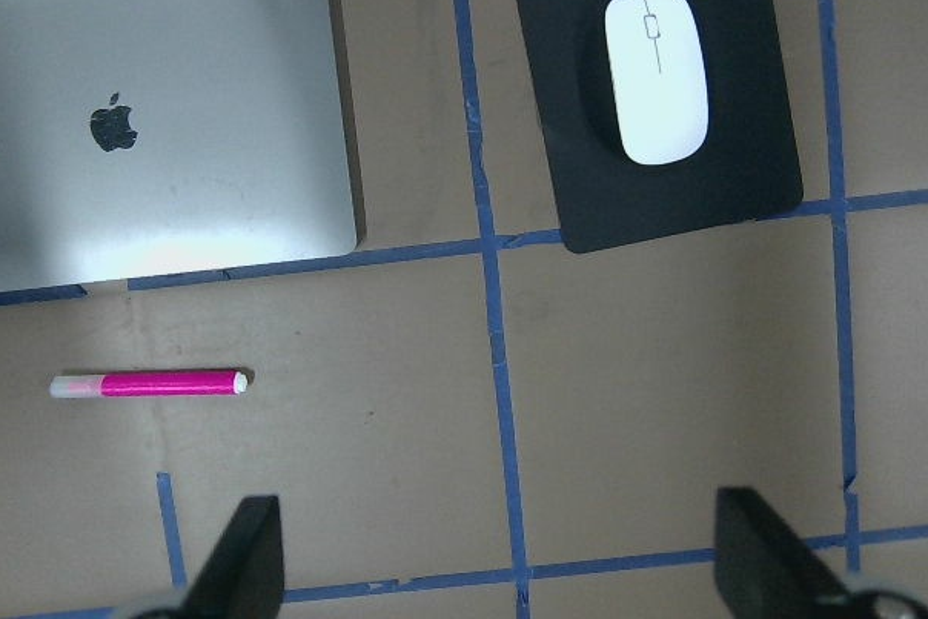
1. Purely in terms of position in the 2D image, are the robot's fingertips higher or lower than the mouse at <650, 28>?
Lower.
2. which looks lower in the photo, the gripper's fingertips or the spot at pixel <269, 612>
The spot at pixel <269, 612>.
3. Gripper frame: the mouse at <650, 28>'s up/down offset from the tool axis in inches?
Up: 6.5 inches.
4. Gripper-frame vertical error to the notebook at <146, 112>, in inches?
Up: 4.5 inches.
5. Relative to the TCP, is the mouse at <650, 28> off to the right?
Yes.
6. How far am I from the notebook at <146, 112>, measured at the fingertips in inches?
Approx. 16.2 inches.
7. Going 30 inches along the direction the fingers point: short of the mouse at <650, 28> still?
No.
